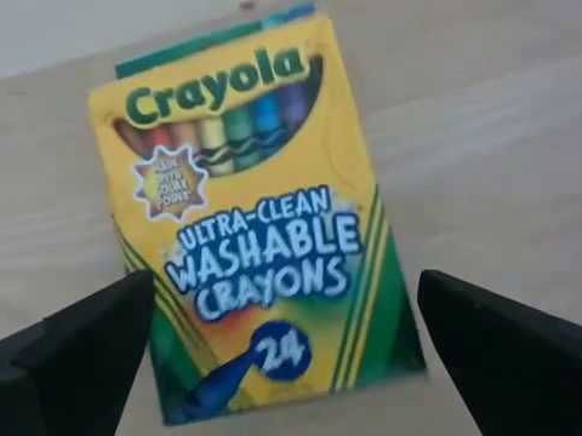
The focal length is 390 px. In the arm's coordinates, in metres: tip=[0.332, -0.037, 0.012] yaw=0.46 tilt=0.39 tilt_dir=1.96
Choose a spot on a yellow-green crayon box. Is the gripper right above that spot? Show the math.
Yellow-green crayon box: pixel (238, 207)
Where the gripper would land: (289, 290)
Offset right in the picture ≈ -0.014 m
Offset up in the picture ≈ 0.023 m
Picture right, in the arm's axes = (cos(yaw), sin(yaw)) = (cos(0.46), sin(0.46)) = (0.896, 0.444)
Picture up, in the arm's axes = (-sin(yaw), cos(yaw)) = (-0.444, 0.896)
Move = offset right × picture right + offset up × picture up = -0.014 × (0.896, 0.444) + 0.023 × (-0.444, 0.896) = (-0.023, 0.014) m
Target = tip + move = (0.332, -0.037) + (-0.023, 0.014) = (0.309, -0.023) m
Distance to move = √((-0.023)² + 0.014²) = 0.027 m
Lined up (within 0.02 m)? 0.027 ≥ 0.02, so no
